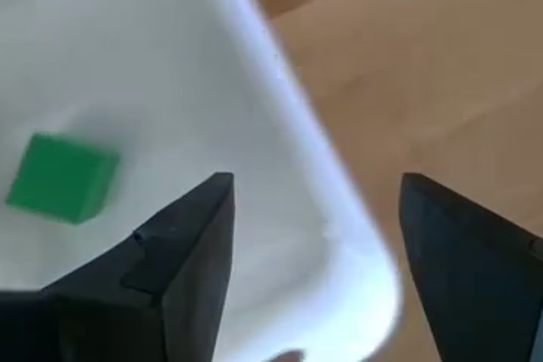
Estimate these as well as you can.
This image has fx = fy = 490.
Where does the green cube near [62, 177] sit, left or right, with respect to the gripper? left
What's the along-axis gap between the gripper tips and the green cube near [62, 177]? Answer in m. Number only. 0.081
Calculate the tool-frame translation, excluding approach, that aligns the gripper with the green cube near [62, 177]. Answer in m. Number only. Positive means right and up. -0.099, -0.037
